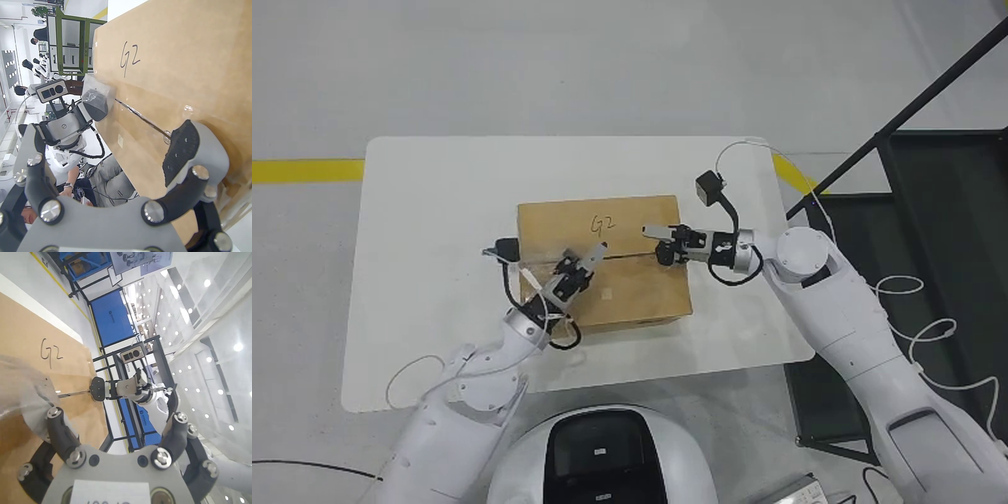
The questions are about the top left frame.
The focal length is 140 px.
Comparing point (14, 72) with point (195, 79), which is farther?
point (14, 72)

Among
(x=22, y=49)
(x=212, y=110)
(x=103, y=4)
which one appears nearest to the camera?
(x=212, y=110)

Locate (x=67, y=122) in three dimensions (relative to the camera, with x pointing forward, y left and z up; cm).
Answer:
(24.3, 11.0, 0.5)

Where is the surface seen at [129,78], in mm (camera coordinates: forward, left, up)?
(174, -4, 59)

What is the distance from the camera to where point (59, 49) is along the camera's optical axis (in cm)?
148.0

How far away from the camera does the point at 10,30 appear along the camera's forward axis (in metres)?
4.491

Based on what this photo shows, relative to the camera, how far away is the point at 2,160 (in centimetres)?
423.7

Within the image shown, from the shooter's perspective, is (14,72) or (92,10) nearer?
(92,10)

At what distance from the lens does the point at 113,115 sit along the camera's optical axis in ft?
0.788

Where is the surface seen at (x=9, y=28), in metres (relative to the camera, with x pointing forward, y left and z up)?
(4.453, 4.611, 3.905)

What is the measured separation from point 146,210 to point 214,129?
0.227 feet

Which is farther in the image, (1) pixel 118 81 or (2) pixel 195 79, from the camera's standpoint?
(1) pixel 118 81

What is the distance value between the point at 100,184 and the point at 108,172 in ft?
0.368

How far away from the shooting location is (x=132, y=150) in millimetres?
203

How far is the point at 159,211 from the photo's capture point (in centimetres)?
5.9

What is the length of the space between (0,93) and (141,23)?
7.308m

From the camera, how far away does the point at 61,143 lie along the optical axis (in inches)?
10.29

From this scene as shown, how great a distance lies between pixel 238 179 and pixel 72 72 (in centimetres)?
190.0

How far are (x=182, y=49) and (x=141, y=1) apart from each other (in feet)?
1.261

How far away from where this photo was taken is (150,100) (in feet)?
0.480

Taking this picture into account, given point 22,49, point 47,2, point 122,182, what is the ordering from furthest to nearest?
point 22,49 → point 47,2 → point 122,182

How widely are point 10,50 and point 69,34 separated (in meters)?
5.494

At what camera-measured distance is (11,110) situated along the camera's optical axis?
5.350m
